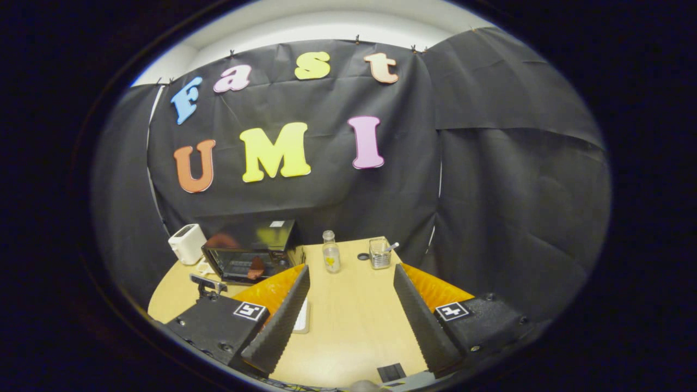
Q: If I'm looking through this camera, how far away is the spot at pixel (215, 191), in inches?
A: It's about 28.7 in away.
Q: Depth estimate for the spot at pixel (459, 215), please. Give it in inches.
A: Looks like 31.1 in.
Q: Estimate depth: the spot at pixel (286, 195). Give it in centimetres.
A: Roughly 84.3 cm from the viewpoint.
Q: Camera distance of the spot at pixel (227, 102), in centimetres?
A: 63.8 cm, roughly.
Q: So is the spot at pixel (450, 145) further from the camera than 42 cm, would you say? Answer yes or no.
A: Yes
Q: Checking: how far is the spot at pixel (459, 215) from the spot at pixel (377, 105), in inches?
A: roughly 31.2 in
